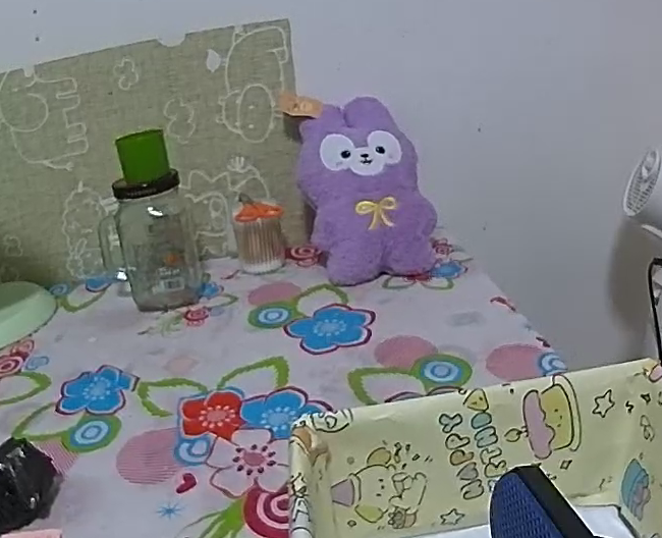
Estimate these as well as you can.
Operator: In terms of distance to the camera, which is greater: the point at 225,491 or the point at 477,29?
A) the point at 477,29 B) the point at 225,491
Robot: A
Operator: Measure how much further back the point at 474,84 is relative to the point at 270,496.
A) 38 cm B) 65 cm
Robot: A
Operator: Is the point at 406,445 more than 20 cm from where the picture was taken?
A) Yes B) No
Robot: A
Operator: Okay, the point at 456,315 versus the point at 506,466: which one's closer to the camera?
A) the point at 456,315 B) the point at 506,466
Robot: B
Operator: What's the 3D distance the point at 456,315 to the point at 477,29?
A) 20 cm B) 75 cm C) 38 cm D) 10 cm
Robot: C
